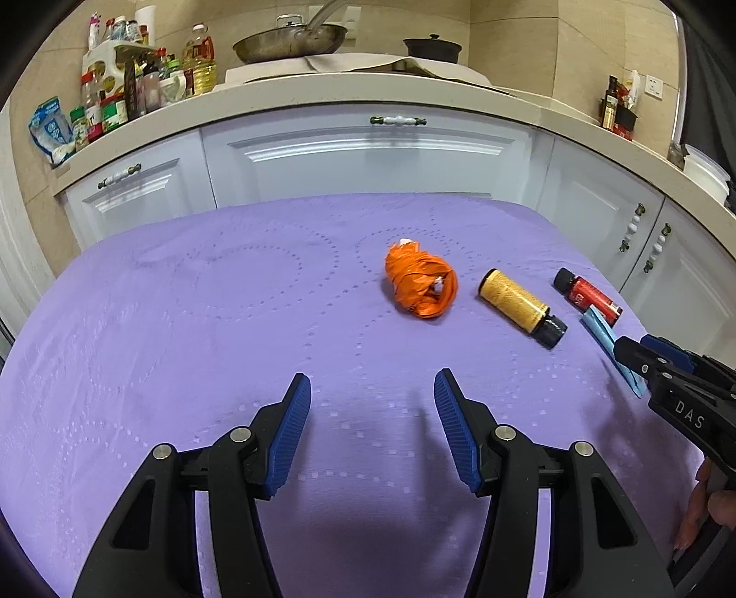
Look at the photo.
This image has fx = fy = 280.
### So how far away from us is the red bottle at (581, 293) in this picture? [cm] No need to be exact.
approximately 19 centimetres

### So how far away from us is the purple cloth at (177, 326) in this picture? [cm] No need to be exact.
approximately 18 centimetres

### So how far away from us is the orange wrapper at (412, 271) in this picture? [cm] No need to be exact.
approximately 18 centimetres

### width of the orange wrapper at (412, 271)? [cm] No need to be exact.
approximately 5 centimetres

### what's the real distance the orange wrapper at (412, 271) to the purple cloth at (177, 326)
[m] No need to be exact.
approximately 0.18 metres

